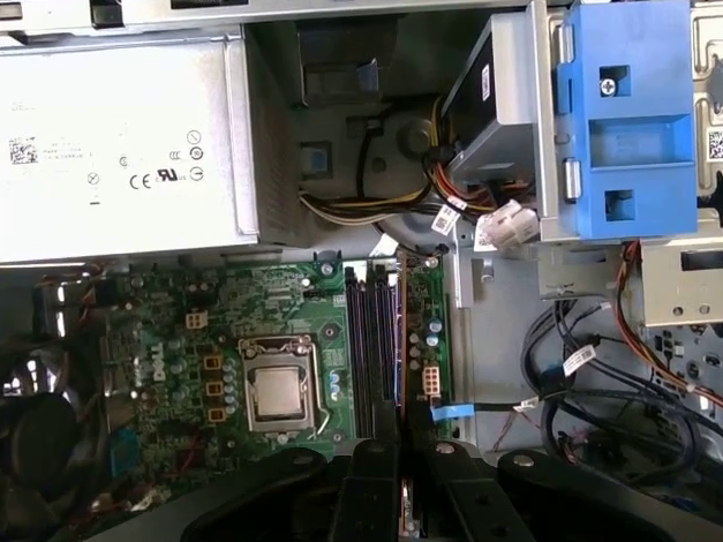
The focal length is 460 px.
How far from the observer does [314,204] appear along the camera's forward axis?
0.988 ft

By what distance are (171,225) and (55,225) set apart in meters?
0.044

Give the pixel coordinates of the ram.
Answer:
[403, 340]

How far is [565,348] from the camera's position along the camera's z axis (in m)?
0.320

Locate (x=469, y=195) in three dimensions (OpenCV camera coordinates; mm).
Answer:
(69, -48, 292)

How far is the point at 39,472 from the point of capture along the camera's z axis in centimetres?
21.5

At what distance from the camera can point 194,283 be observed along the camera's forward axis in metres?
0.316

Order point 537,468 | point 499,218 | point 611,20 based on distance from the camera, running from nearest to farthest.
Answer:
1. point 537,468
2. point 611,20
3. point 499,218

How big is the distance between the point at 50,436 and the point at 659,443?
0.353 m

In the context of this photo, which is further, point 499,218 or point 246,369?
point 246,369

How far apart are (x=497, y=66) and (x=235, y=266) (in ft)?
0.708

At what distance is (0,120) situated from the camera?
17.1 centimetres

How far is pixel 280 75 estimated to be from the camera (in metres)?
0.236

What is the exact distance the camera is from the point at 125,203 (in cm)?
17.2

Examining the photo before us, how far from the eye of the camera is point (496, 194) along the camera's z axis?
11.81 inches

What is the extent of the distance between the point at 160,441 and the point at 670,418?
35.7 cm

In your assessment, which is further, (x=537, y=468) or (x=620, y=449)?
(x=620, y=449)

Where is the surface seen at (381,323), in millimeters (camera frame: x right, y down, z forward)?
(13, 36, 310)
